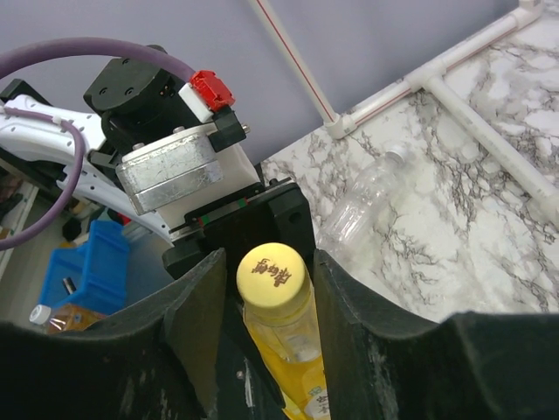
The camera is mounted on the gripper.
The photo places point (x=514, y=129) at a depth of 502 mm.
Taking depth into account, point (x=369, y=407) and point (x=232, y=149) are 145 mm apart.
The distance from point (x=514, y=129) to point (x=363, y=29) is 329 mm.
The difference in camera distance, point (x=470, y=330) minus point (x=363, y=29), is -615 mm.
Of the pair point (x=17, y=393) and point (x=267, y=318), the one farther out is point (x=267, y=318).
